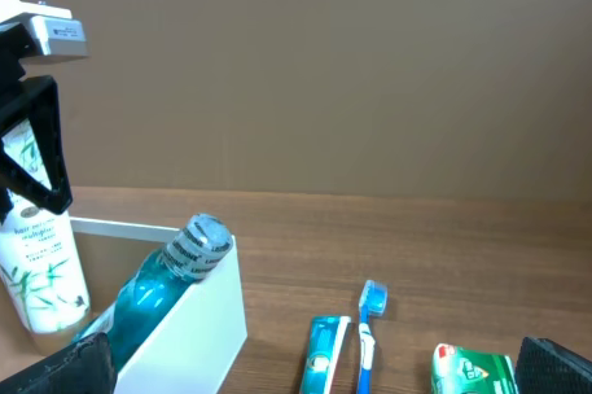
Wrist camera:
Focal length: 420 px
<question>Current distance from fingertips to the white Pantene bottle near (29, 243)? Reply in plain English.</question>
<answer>Measured from the fingertips, the white Pantene bottle near (29, 243) is 303 millimeters away.</answer>
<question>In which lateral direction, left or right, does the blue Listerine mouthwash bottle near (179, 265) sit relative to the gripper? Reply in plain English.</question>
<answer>For alignment with the blue Listerine mouthwash bottle near (179, 265), the direction of travel is left.</answer>
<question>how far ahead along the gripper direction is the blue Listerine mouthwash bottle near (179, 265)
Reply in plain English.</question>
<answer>The remaining forward travel before the fingers are even with the blue Listerine mouthwash bottle near (179, 265) is 140 millimeters.</answer>
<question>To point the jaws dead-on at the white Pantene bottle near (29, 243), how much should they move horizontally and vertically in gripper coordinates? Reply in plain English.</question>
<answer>The sideways and vertical offset from the gripper's axis to the white Pantene bottle near (29, 243) is 220 millimeters to the left and 84 millimeters down.</answer>
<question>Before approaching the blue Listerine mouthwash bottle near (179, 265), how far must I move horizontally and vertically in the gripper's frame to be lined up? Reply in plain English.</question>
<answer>To line the gripper up with the blue Listerine mouthwash bottle near (179, 265) in its own frame, it should move 89 millimeters to the left and 68 millimeters down.</answer>
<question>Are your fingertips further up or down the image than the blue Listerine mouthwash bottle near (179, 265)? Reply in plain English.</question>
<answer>In the image, the fingertips appear further down.</answer>
